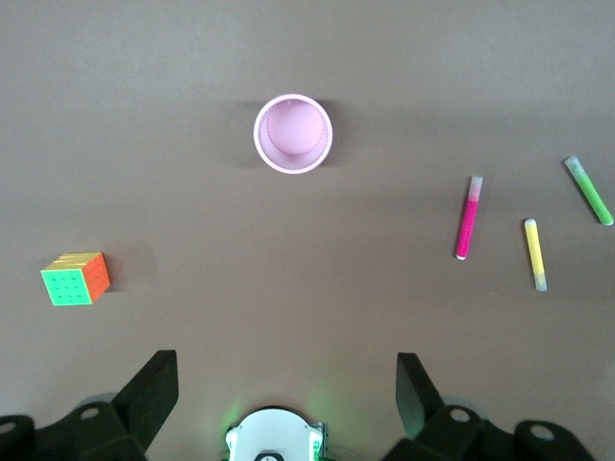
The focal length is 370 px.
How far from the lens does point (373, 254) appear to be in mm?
592

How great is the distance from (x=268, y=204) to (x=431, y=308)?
0.327 meters

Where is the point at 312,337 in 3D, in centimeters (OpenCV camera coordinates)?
(0.5, 18.0, 65.1)

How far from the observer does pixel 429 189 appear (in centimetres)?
55.4

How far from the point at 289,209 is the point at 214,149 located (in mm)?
138

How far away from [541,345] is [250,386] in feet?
1.754

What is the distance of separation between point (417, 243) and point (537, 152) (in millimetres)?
215

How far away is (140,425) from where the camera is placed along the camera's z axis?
0.121 m

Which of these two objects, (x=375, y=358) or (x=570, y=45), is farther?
(x=375, y=358)

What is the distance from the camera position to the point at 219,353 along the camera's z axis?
2.171ft

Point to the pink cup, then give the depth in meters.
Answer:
(293, 134), 0.515 meters

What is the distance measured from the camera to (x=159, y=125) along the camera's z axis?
514 millimetres

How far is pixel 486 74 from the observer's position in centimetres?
49.5

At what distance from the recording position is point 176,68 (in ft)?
1.599

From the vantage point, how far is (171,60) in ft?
1.587

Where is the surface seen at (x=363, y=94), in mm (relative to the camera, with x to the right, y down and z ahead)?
(72, -189, 503)

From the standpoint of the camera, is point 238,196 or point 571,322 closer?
point 238,196

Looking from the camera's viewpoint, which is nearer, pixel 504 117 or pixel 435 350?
pixel 504 117
